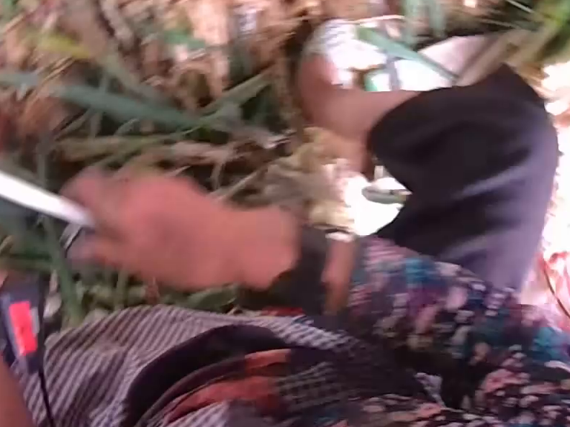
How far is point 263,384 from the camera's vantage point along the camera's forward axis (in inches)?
12.65

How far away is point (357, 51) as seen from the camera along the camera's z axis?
2.595 feet

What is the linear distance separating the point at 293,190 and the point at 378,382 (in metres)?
0.349

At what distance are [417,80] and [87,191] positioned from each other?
708 millimetres

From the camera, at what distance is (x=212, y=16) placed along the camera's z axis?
0.664 m

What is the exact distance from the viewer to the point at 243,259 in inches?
10.79

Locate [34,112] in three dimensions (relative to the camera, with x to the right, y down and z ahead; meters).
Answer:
(-0.422, -0.179, 0.645)

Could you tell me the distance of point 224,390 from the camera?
318 mm

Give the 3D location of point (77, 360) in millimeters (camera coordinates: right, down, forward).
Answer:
(-211, 139, 390)

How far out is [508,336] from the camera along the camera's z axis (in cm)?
26.9

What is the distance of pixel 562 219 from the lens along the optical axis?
2.704ft

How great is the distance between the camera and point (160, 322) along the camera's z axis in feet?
1.658

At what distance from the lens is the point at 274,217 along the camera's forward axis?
283 mm

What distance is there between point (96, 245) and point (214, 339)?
174mm

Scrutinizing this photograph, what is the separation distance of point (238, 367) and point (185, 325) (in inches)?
7.07

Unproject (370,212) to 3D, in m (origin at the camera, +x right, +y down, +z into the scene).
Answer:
(0.145, -0.003, 0.747)
